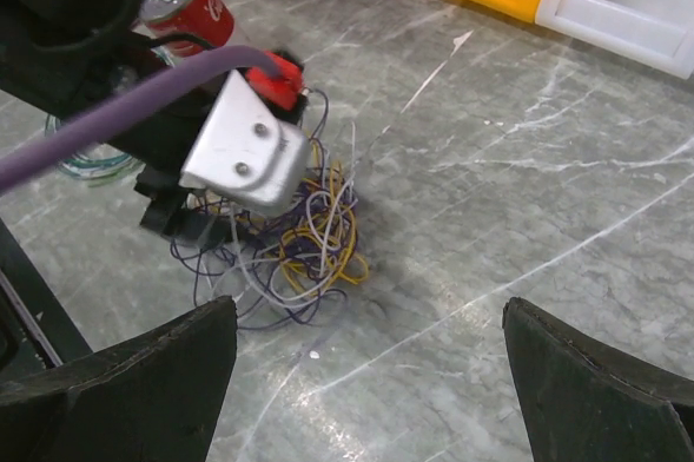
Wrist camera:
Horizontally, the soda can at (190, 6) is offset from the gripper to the left.
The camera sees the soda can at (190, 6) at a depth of 37.3 centimeters.
